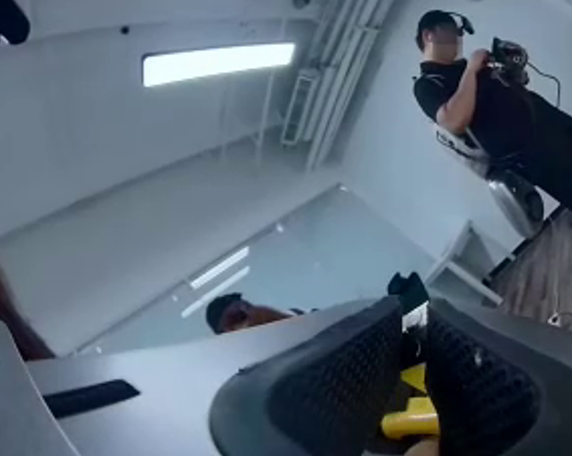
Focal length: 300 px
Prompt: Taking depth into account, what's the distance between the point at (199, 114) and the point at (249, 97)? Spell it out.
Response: fifty-eight centimetres

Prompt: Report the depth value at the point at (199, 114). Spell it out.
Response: three hundred four centimetres

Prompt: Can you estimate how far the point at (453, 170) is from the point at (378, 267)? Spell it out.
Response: one hundred thirty-nine centimetres

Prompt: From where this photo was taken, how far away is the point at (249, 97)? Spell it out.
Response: three hundred twenty-five centimetres

